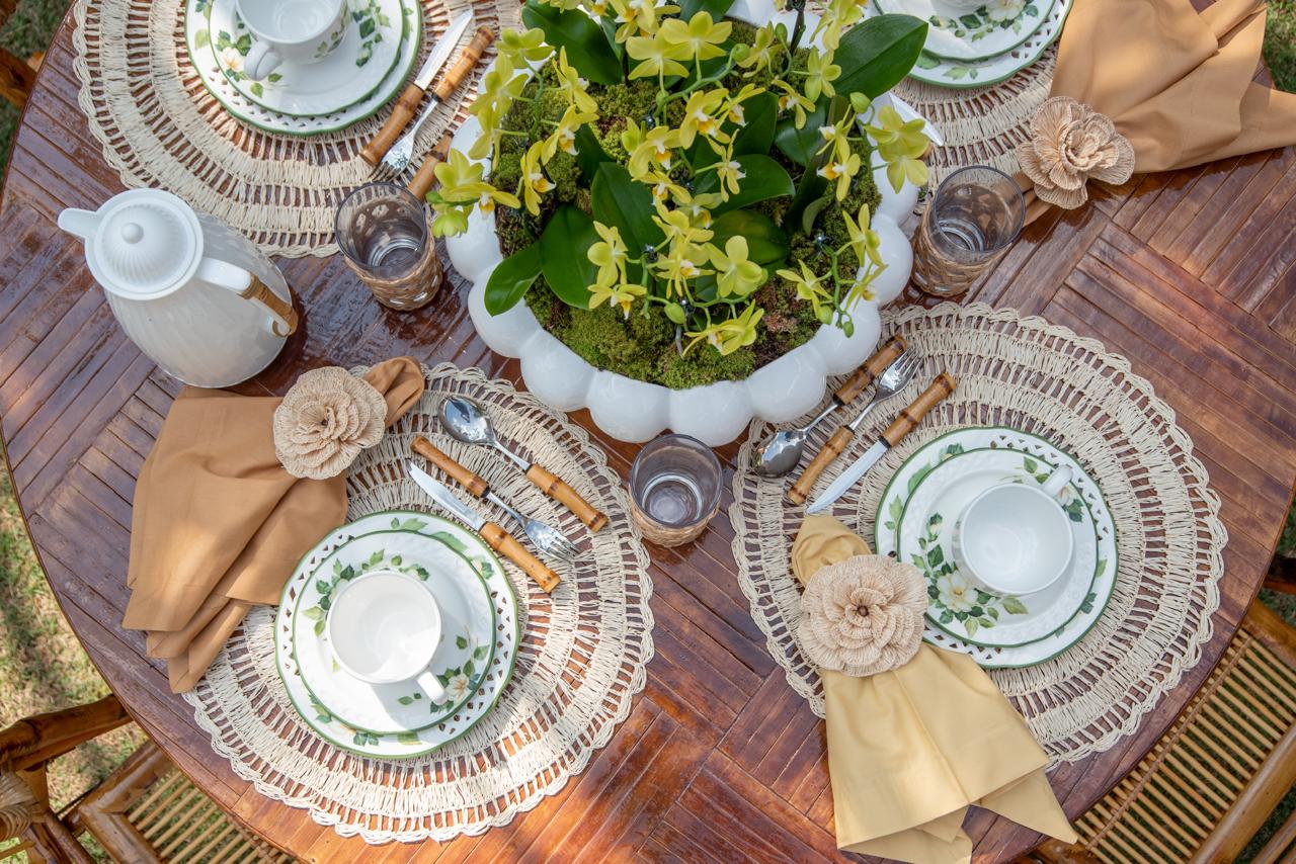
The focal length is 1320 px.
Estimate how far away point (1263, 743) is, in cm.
120.4
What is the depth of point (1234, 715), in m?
1.207
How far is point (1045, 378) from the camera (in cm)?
106.1
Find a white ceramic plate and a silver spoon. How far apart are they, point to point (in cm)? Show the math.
White ceramic plate: pixel (490, 676), depth ≈ 100.4 cm
Silver spoon: pixel (792, 442), depth ≈ 103.2 cm
Difference in the image plane ≈ 29.3 cm
Depth difference = 103.2 - 100.4 = 2.8 cm
Total distance = sqrt(difference in the image plane^2 + depth difference^2) = sqrt(29.3^2 + 2.8^2) = 29.4 cm
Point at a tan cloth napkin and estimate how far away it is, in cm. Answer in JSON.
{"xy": [226, 518], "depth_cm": 99.4}
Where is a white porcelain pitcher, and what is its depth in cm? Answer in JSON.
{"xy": [185, 285], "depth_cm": 91.9}
